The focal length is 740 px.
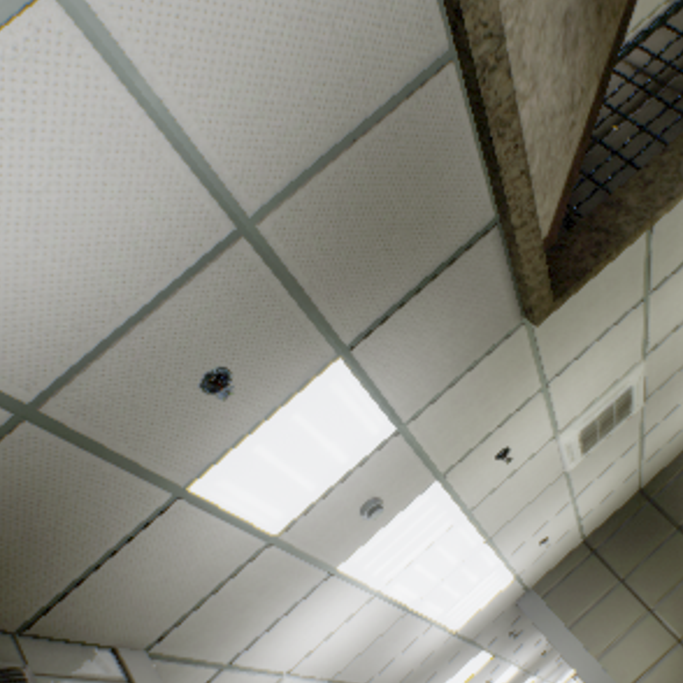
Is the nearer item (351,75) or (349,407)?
(351,75)

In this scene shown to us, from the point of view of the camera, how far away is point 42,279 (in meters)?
2.41

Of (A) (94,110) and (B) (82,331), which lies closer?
(A) (94,110)

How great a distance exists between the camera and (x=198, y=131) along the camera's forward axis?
240cm

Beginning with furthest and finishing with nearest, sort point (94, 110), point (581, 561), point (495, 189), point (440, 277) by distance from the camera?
point (581, 561), point (440, 277), point (495, 189), point (94, 110)

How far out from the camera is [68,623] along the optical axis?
3659mm

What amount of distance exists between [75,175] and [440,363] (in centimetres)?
238

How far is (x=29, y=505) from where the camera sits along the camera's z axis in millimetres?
2990

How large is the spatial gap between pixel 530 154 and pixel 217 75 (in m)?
1.99

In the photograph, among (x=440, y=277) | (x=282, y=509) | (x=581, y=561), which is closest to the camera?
(x=440, y=277)

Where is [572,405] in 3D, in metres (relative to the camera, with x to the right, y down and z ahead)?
(1.89, 0.53, 5.83)

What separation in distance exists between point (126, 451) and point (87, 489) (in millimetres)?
224

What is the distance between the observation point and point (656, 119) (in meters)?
5.06

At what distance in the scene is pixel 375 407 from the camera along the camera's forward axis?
4049 millimetres

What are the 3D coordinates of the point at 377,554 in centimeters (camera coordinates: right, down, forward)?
(28, 161, 542)

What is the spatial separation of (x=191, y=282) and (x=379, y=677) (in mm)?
6340

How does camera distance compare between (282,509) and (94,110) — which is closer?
(94,110)

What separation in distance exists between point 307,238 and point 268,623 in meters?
3.19

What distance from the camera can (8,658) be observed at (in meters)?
3.31

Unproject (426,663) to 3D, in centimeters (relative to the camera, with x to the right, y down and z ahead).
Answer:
(104, 390, 856)

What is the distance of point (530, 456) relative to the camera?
6.07m

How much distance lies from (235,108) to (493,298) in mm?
2049

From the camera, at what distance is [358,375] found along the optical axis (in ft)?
12.4
